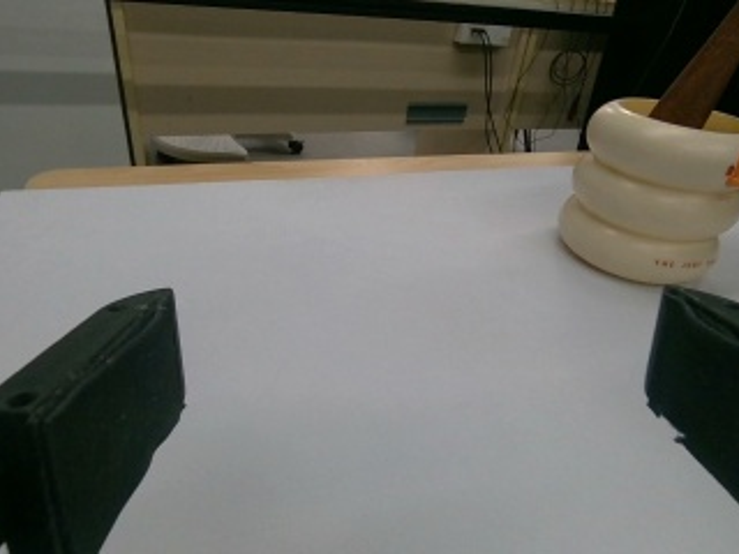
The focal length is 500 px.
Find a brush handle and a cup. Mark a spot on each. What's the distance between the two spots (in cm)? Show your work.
Brush handle: pixel (707, 63), depth ≈ 30.2 cm
Cup: pixel (654, 197), depth ≈ 29.5 cm
Gap across the image ≈ 9.1 cm
Depth gap = 30.2 - 29.5 = 0.7 cm
Straight-line distance = √(gap across the image² + depth gap²) = √(9.1² + 0.7²) = 9.1 cm
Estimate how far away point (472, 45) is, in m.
1.485
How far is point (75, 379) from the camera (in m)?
0.063
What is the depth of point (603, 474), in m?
0.197
